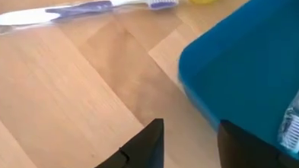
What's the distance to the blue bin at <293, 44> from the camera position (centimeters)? 24.1 cm
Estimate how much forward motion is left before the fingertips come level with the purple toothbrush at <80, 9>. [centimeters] 14.7 cm
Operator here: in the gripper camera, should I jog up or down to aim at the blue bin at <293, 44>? up
